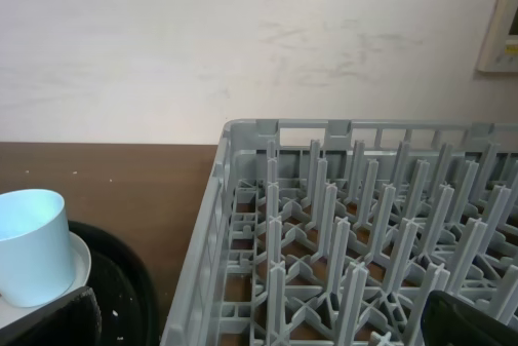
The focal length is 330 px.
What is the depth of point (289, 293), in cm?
29.9
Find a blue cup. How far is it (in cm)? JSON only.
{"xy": [2, 217], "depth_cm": 29.3}
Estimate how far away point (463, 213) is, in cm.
41.7
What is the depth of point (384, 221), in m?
0.33
